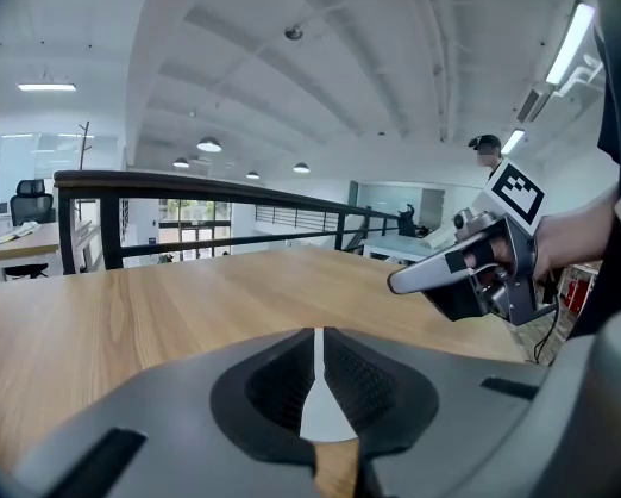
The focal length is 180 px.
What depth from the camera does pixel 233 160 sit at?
6547 millimetres

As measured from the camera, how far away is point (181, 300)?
301mm

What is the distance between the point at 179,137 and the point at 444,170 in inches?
339.66

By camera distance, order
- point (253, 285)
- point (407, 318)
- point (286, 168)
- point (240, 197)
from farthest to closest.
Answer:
point (286, 168)
point (240, 197)
point (253, 285)
point (407, 318)

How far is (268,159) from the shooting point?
737.2 centimetres

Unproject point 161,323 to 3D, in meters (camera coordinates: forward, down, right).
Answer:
(0.228, 0.118, -0.232)

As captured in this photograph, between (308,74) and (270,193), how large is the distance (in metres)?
3.834

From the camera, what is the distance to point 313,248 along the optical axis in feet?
2.980

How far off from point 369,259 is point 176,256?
8650mm

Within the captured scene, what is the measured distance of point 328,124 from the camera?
4854 mm

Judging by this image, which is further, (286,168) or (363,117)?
(286,168)

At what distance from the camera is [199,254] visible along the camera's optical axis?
781.1 cm

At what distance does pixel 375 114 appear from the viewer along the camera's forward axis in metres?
3.978

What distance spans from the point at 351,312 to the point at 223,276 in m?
0.322

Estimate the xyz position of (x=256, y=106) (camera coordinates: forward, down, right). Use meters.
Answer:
(3.824, -3.663, -1.444)

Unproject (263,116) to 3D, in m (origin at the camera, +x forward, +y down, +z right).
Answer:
(4.331, -3.755, -1.375)

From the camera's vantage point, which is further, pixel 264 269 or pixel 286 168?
pixel 286 168

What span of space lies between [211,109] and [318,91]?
2.872 metres

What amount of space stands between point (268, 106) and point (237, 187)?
495.8cm

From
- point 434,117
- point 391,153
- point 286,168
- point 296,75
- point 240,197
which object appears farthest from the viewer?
point 286,168

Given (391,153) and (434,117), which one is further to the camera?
(391,153)

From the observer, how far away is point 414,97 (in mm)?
2782

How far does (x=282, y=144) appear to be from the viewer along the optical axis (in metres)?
6.157
